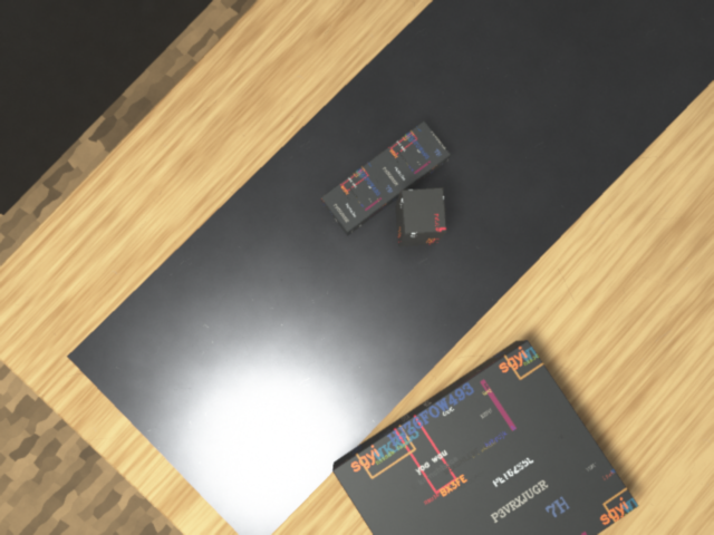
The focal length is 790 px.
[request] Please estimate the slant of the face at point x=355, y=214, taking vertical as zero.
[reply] 90 deg
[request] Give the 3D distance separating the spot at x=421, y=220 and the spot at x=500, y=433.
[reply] 191 mm
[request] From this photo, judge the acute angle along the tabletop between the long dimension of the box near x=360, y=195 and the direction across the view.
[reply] 37 deg
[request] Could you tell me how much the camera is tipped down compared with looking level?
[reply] 84 deg
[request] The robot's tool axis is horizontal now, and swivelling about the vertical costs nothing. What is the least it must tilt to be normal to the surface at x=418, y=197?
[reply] 90 deg
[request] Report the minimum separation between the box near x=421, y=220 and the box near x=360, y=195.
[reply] 5 mm
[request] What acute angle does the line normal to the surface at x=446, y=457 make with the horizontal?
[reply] 90 deg
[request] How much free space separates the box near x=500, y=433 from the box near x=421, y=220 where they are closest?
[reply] 113 mm
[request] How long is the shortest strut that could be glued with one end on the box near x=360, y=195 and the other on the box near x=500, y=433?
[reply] 164 mm
